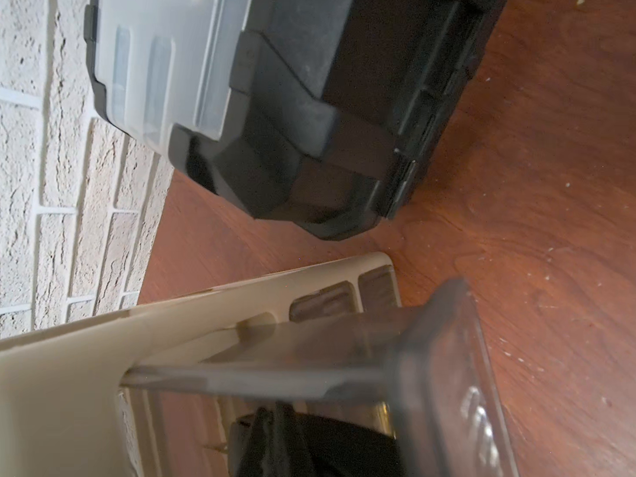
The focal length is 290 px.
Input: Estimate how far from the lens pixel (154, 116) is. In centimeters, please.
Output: 13.2
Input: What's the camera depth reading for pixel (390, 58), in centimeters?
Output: 12.4
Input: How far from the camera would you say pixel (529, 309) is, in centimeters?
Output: 22.2
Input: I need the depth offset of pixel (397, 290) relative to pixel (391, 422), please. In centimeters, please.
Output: 19.7
